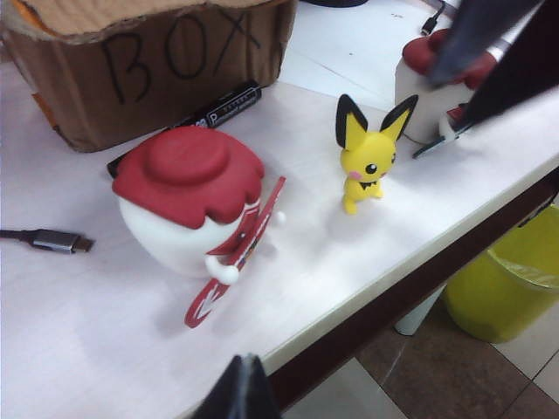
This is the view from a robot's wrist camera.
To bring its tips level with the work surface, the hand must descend nine centimetres.
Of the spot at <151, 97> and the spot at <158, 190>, the spot at <158, 190> is higher.
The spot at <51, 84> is six centimetres above the work surface.
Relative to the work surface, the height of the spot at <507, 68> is twelve centimetres.
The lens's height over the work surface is eighteen centimetres.
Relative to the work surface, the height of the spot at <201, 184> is seven centimetres.
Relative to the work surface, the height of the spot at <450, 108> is four centimetres.
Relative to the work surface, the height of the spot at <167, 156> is seven centimetres.
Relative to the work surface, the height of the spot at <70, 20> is twelve centimetres.
